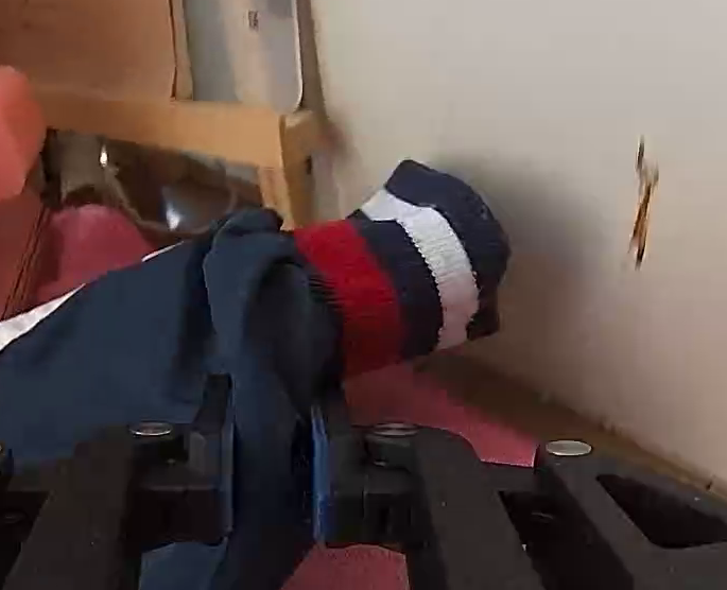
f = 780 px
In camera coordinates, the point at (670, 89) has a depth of 149 mm.
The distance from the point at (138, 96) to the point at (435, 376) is 130 mm.
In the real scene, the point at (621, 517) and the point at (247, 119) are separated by 175 mm, point to point.
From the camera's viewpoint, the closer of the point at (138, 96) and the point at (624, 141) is the point at (624, 141).
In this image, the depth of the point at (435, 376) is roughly 231 mm.
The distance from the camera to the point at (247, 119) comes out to 224 mm.
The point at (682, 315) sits 173 mm from the camera.
